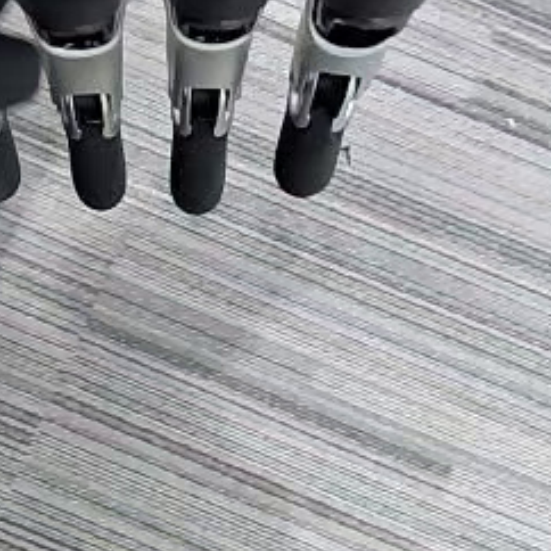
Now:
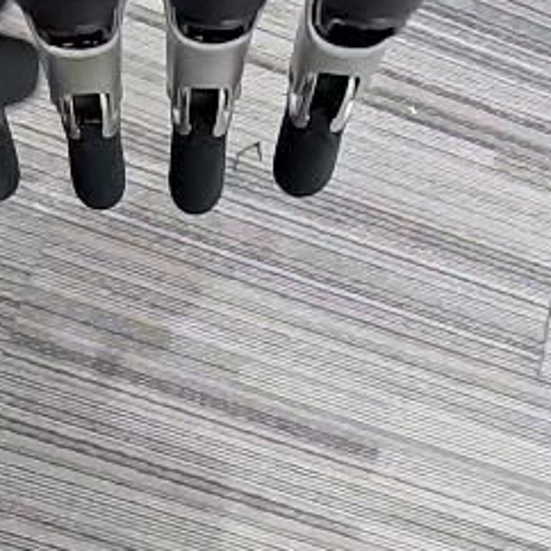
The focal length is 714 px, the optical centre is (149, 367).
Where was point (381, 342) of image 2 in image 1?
[461, 358]
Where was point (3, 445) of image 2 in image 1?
[73, 427]
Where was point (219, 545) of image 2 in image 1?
[279, 548]
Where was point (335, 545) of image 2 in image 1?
out of view
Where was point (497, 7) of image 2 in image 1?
out of view
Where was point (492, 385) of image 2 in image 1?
out of view
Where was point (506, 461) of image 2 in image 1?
out of view
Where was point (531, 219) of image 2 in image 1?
out of view
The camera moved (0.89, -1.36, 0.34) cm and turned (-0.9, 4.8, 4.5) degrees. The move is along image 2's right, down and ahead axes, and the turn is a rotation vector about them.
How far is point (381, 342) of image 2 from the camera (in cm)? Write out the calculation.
Match in image 1: (461, 358)
Lens distortion: small
With the camera's turn undone = (461, 358) rotated by (0.9, -4.8, -4.5) degrees = (390, 326)
Disparity in y = 326 - 342 = -16 px
Pixels from centre = 326 - 367 = -41 px
Depth = (focal length * move down - pixels from centre * move ahead) / disparity = (714 * (-1.36) - (-41) * 0.34) / (-16) = (-971.04 - (-13.94)) / (-16) = -957.1 / (-16) = 59.8 cm
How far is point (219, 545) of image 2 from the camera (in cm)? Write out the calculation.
Match in image 1: (279, 548)
Lens distortion: small
With the camera's turn undone = (279, 548) rotated by (0.9, -4.8, -4.5) degrees = (231, 526)
Disparity in y = 526 - 545 = -19 px
Pixels from centre = 526 - 367 = 159 px
Depth = (focal length * move down - pixels from centre * move ahead) / disparity = (714 * (-1.36) - 159 * 0.34) / (-19) = (-971.04 - 54.06) / (-19) = -1025.1 / (-19) = 54.0 cm
